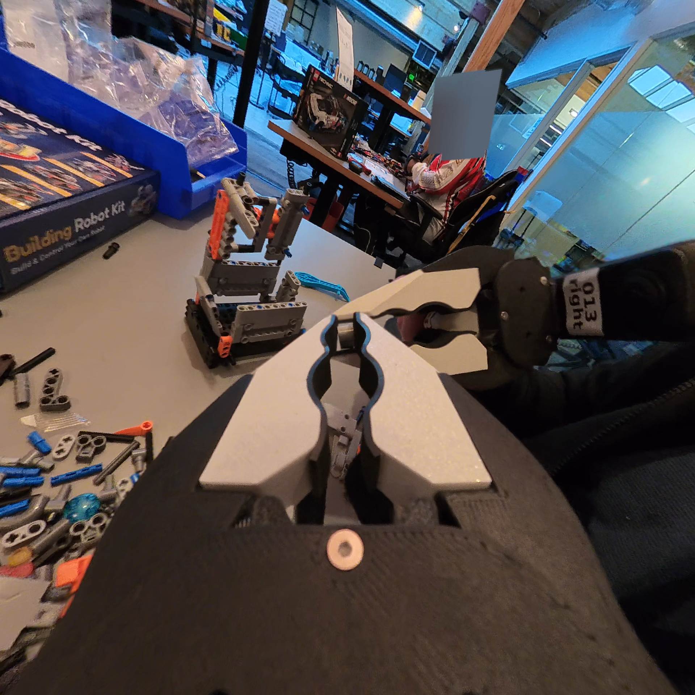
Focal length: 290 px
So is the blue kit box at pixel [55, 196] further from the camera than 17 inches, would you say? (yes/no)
no
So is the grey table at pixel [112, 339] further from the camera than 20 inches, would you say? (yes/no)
no
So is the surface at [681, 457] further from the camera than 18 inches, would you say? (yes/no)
no
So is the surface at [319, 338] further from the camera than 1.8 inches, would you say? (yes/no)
yes
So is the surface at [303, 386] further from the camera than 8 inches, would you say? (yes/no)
no
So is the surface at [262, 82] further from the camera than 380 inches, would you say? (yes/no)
no
